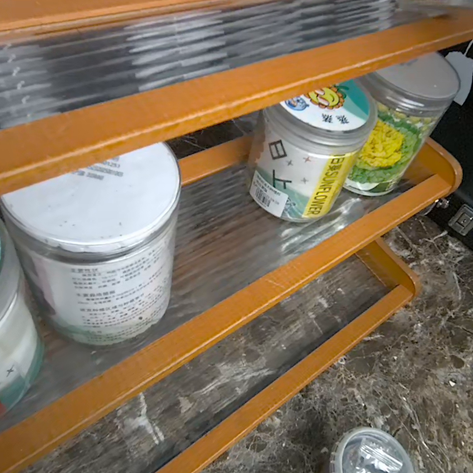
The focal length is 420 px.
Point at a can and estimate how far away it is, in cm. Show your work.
Position in the image: (310, 137)
Endpoints: (261, 120), (351, 167)
Span in pixels = √((351 - 261)² + (167 - 120)²) = 102 px
Real span ≈ 7.4 cm
Depth = focal length · real span / span in pixels = 420 · 7.4 / 102 = 30.5 cm
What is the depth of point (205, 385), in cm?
41.7
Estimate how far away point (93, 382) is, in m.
0.242
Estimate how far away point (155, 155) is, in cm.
21.4
